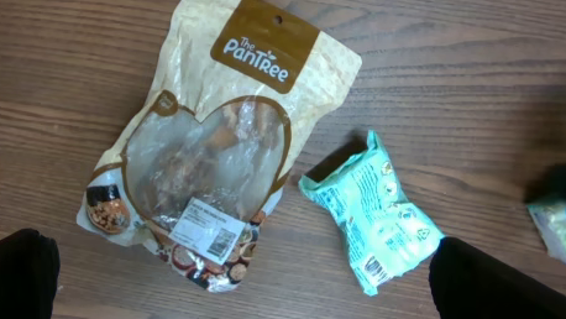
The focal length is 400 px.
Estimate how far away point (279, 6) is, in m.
0.34
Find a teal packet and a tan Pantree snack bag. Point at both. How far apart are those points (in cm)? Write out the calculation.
Teal packet: pixel (393, 235), depth ≈ 31.1 cm
Tan Pantree snack bag: pixel (256, 73), depth ≈ 30.5 cm
Gap in the image plane ≈ 16.5 cm
Depth gap = 31.1 - 30.5 = 0.6 cm
Straight-line distance = sqrt(gap in the image plane^2 + depth gap^2) = sqrt(16.5^2 + 0.6^2) = 16.5 cm
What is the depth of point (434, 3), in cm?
33.2
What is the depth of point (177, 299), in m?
0.34
